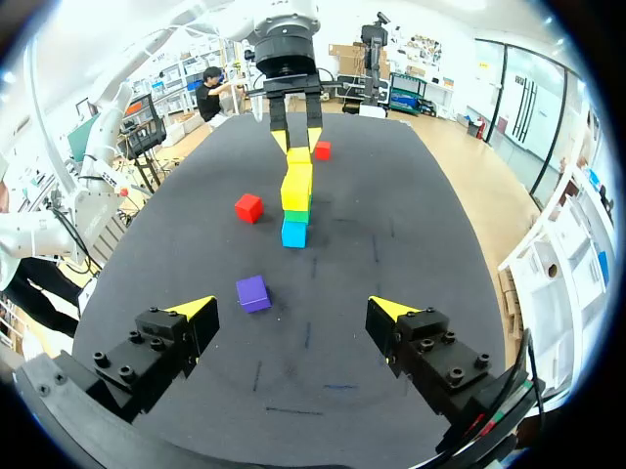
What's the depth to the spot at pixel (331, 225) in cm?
30.6
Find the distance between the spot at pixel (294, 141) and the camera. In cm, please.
50.8
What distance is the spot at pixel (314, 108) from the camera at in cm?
24.3
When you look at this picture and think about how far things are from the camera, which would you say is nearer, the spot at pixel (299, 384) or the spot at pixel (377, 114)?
spot at pixel (299, 384)
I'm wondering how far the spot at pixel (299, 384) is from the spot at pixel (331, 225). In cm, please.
22.0
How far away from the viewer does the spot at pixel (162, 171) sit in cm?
185.9
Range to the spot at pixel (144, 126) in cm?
111.4
